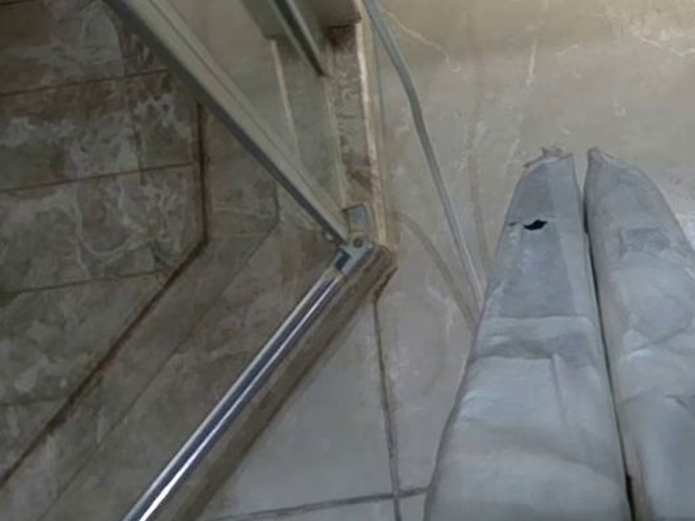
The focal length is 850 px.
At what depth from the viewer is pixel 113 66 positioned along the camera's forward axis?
59.4 centimetres

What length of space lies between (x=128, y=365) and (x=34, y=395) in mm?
57

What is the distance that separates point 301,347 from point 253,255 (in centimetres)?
6.5

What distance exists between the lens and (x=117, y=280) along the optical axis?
1.827ft

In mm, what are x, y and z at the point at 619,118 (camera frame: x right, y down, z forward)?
(178, -93, 536)

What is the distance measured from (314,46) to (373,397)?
0.704 ft

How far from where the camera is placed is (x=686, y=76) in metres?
0.532

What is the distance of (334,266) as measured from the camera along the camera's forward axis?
20.36 inches

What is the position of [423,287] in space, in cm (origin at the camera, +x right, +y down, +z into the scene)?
(4.9, 1.7, 53.9)

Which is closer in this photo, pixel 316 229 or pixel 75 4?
pixel 316 229

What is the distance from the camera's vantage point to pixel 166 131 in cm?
57.8

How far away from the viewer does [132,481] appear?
20.40 inches

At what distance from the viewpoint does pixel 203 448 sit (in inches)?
20.16

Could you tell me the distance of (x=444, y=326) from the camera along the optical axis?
532 millimetres

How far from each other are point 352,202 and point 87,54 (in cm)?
21.3

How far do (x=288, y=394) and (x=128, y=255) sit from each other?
0.131 meters

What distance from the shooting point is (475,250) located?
538 millimetres

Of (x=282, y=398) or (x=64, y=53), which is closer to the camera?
(x=282, y=398)

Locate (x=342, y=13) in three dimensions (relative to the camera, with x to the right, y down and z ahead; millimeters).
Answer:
(-2, -154, 535)

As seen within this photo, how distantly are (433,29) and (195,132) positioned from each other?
171 mm
